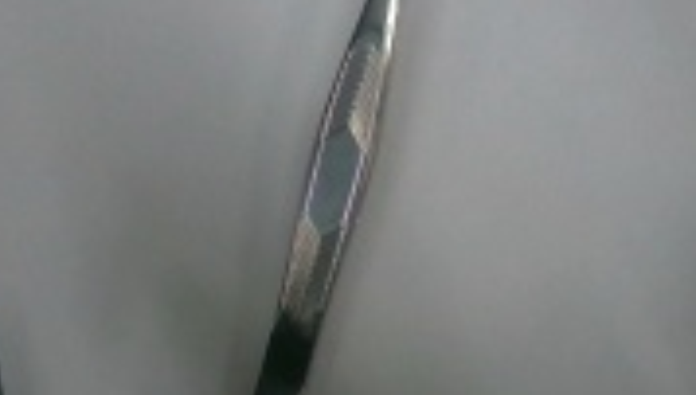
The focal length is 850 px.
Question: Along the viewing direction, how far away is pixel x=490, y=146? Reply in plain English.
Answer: Depth: 11.0 centimetres.

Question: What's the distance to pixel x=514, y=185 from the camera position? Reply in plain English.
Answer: Close to 10.9 centimetres.

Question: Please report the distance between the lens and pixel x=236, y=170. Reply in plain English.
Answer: I'd say 11.1 centimetres.

